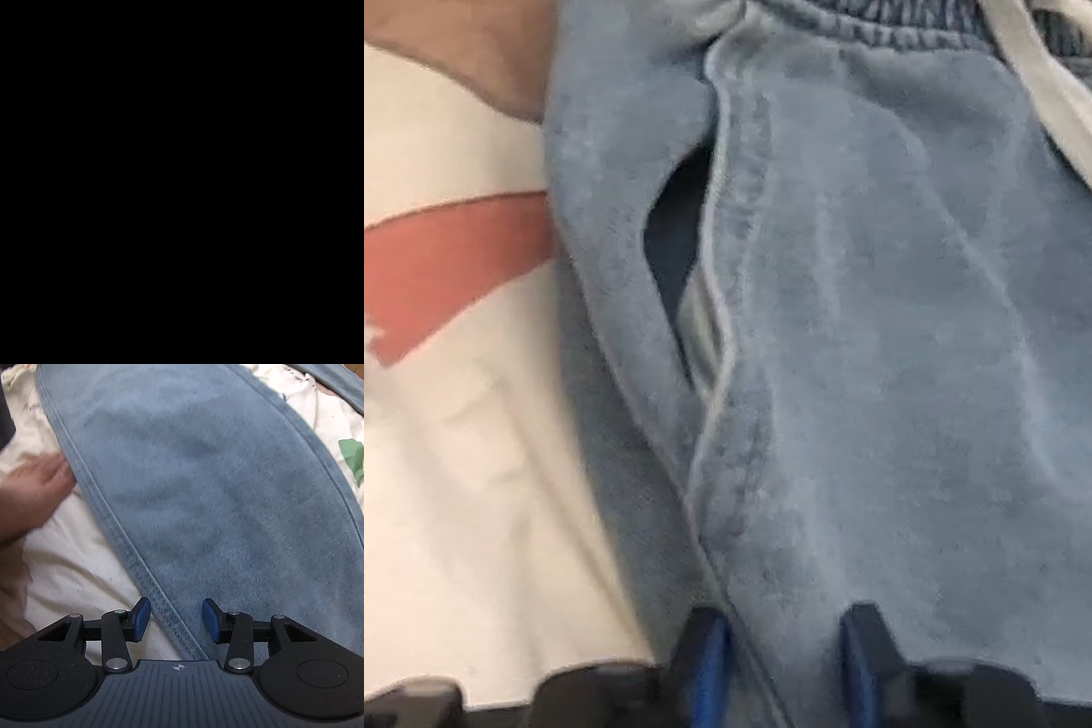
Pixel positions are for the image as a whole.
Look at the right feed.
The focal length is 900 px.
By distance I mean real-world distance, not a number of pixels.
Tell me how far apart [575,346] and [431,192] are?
4.6cm

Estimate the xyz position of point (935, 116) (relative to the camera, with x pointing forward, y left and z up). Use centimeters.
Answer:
(22.6, -5.4, 6.6)

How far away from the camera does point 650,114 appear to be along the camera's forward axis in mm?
183

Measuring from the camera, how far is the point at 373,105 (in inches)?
7.08

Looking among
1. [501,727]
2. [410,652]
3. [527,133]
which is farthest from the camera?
[527,133]

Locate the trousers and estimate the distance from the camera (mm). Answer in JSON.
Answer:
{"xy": [1029, 289], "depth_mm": 231}

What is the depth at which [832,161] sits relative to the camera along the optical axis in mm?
202

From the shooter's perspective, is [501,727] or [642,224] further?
[642,224]

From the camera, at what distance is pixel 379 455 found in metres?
0.153

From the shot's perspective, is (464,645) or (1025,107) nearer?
(464,645)

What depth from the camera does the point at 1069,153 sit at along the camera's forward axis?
24.5 centimetres

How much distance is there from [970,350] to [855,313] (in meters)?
0.030

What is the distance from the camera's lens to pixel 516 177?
18.7 cm

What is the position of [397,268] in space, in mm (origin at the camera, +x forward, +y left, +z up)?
(169, 66, 20)

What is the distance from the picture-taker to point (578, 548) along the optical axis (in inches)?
6.47

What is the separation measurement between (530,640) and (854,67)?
15.8 centimetres

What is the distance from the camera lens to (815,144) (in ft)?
0.661

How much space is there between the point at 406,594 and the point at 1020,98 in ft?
0.668
